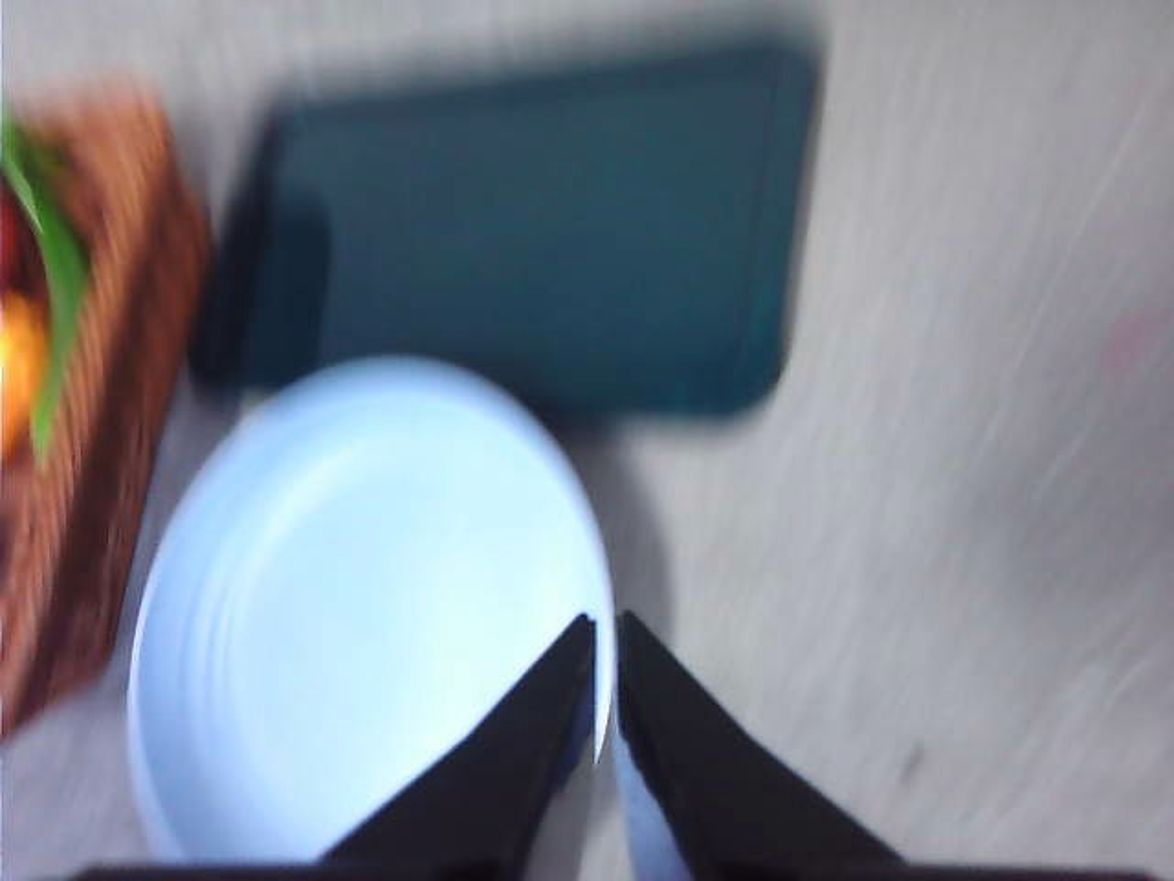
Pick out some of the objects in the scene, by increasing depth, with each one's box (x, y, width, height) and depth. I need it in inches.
- dark green tray: [194, 42, 622, 373], 11.7 in
- brown wicker basket: [0, 86, 209, 648], 12.7 in
- green leaf vegetable: [0, 116, 88, 347], 14.0 in
- orange fruit: [0, 290, 50, 171], 14.6 in

